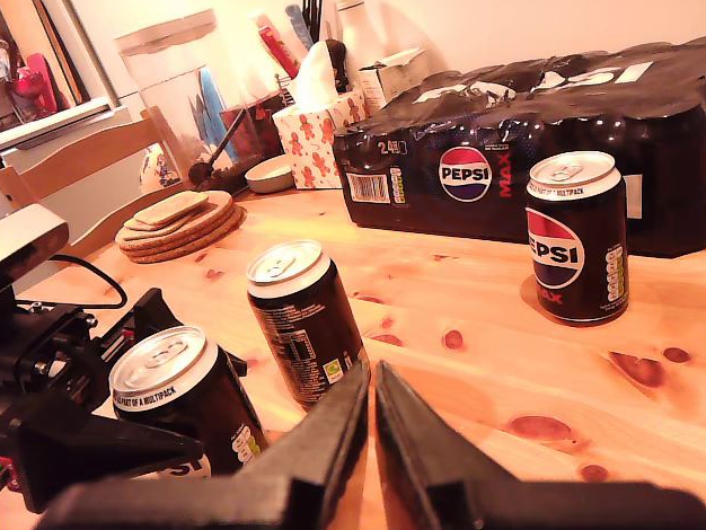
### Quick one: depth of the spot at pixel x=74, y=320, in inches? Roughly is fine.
12 in

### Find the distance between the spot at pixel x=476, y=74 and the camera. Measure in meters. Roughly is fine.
0.67 m

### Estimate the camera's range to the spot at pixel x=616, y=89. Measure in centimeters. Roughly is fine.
45 cm

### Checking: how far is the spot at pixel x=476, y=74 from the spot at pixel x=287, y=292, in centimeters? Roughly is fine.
47 cm

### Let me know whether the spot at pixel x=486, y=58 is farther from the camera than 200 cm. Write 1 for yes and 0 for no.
0

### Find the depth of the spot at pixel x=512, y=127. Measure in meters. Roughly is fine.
0.46 m

